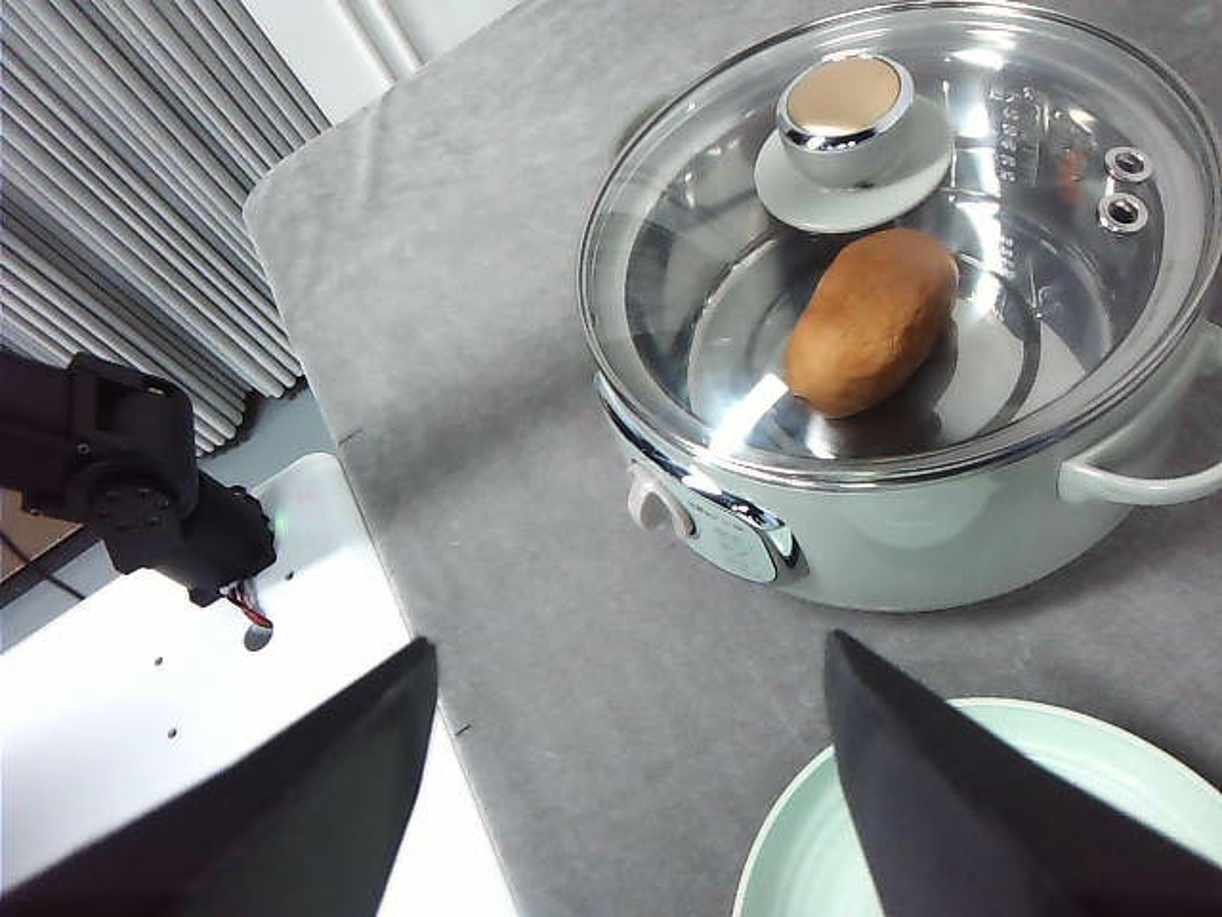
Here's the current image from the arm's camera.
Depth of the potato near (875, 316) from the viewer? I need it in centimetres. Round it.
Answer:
36 cm
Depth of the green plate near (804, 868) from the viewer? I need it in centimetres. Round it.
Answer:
35 cm
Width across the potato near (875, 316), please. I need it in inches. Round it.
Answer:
2 in
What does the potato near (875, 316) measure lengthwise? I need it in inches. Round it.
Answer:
3 in
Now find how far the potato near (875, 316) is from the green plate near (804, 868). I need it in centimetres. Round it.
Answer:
22 cm
